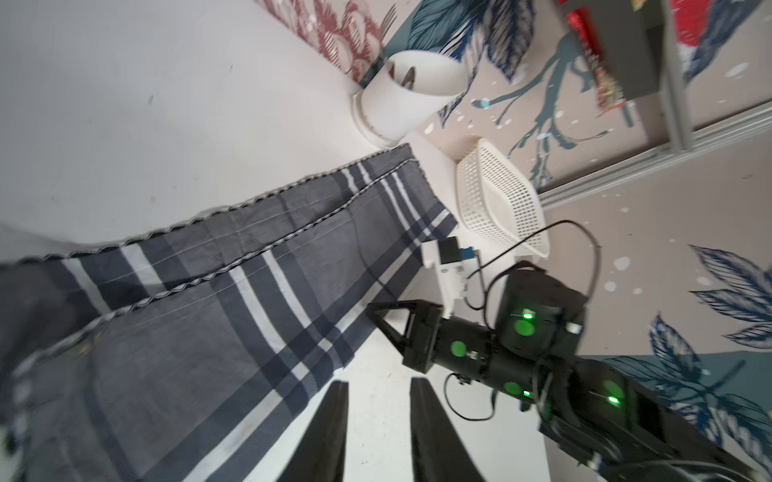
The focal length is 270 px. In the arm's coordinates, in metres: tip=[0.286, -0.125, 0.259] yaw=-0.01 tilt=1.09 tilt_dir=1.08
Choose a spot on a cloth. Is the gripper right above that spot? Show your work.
Cloth: pixel (210, 320)
Where the gripper would land: (213, 378)
Gap right in the picture ≈ -0.014 m
Gap up in the picture ≈ 0.051 m
Picture right, in the arm's axes = (cos(yaw), sin(yaw)) = (cos(-0.01), sin(-0.01)) = (1.000, -0.010)
Picture up, in the arm's axes = (-sin(yaw), cos(yaw)) = (0.010, 1.000)
Move = gap right × picture right + gap up × picture up = -0.014 × (1.000, -0.010) + 0.051 × (0.010, 1.000) = (-0.013, 0.051) m
Target = tip + move = (0.286, -0.125) + (-0.013, 0.051) = (0.273, -0.074) m
Length of the move = √((-0.013)² + 0.051²) = 0.053 m
Lined up (within 0.02 m)? 0.053 ≥ 0.02, so no
